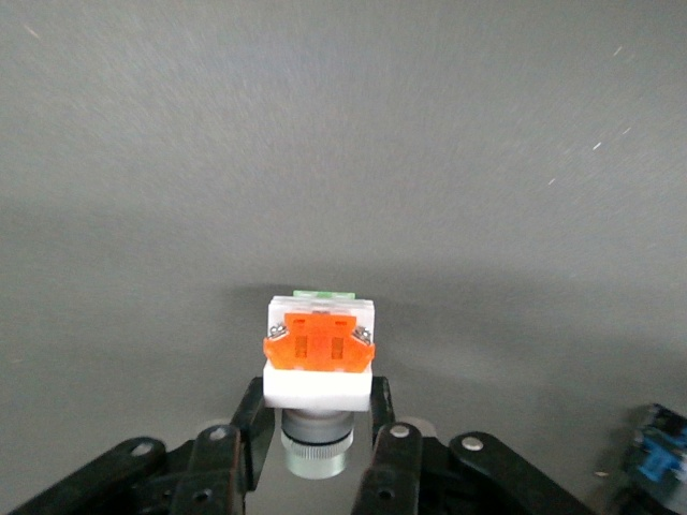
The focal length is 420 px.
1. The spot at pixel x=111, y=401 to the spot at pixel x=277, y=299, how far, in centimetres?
They're about 11.0 centimetres apart.
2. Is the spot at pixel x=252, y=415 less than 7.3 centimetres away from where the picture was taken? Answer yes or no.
No.
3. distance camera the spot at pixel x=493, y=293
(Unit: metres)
I'd say 0.193 metres.
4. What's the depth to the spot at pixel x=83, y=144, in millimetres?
Roughly 175 millimetres.
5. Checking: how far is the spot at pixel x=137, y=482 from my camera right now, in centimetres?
About 10.2 centimetres from the camera.
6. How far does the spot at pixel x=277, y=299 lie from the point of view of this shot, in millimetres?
Roughly 154 millimetres from the viewpoint.
